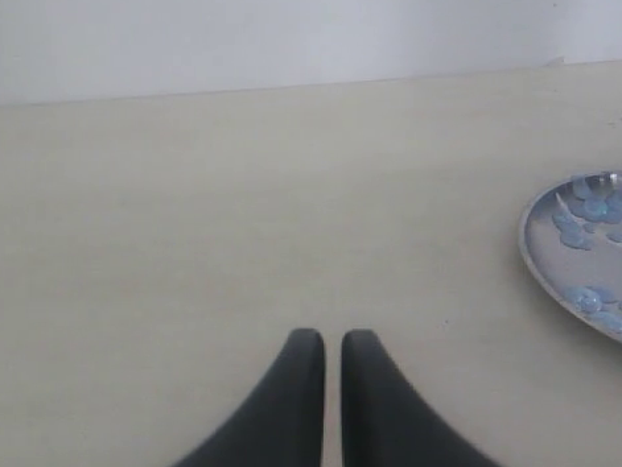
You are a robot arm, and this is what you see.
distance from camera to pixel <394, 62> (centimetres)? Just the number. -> 68.3
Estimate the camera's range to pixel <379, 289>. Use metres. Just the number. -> 0.402
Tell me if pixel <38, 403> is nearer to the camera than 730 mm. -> Yes
